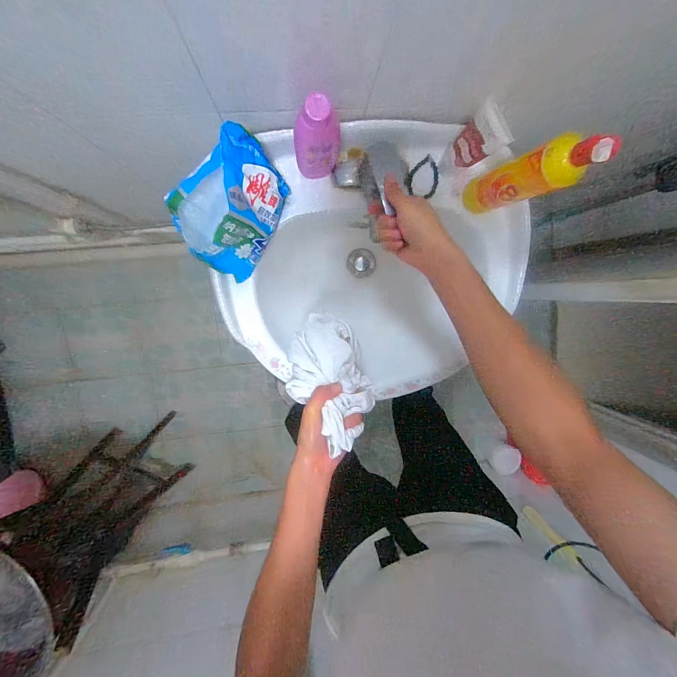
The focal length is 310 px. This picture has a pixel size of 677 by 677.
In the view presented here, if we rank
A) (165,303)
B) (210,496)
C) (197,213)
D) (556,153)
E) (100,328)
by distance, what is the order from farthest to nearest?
(210,496) → (165,303) → (100,328) → (197,213) → (556,153)

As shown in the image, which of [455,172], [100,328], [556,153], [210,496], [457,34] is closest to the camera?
[556,153]

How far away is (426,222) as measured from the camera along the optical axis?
1.261 ft

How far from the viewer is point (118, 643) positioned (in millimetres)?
887

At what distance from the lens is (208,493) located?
1.390 metres

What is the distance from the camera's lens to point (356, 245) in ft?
2.185

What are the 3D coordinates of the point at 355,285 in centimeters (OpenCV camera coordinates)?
(4.0, -12.1, 69.7)

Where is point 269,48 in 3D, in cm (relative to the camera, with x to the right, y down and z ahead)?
(-16.0, -66.8, 70.5)

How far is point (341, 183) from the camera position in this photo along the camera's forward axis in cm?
50.5

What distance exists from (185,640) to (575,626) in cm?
121.4

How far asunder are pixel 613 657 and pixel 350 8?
103.1cm

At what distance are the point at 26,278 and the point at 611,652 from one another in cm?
135.8

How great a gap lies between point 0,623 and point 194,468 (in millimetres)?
677

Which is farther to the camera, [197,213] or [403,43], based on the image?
[403,43]

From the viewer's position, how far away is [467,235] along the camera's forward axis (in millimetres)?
572

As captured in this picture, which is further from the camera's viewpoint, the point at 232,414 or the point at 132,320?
the point at 232,414

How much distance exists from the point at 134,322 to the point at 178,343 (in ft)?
0.604

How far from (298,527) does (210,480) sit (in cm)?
122.7

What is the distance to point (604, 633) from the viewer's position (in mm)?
230

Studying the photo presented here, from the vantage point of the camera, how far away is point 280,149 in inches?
18.81

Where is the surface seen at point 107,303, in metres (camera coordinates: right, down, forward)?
(-0.829, -0.124, 1.099)

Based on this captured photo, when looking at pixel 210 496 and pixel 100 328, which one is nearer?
pixel 100 328

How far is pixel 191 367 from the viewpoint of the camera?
4.476 ft
